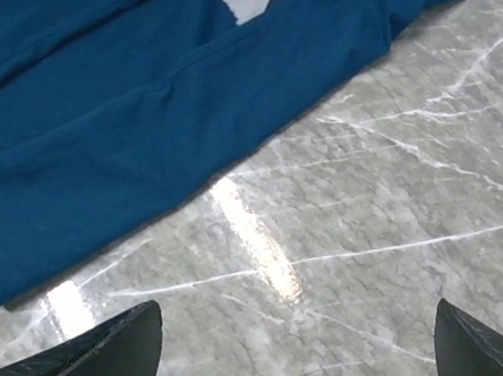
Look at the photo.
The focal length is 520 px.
> Lateral shift needed to align the end effector with the t-shirt located at (x=67, y=99)?
[1] 7.2 inches right
[2] 7.2 inches left
2
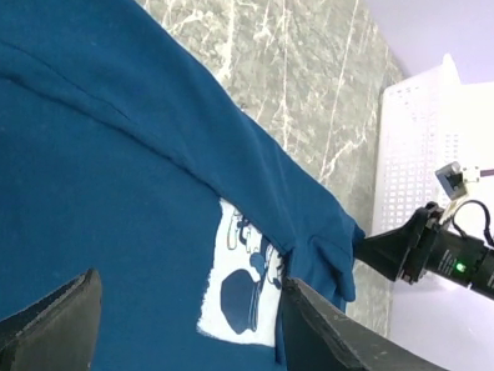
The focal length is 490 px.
> Lateral shift needed to align the end effector with the blue cloth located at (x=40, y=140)?
[1] 3.5 inches right
[2] 3.5 inches left
2
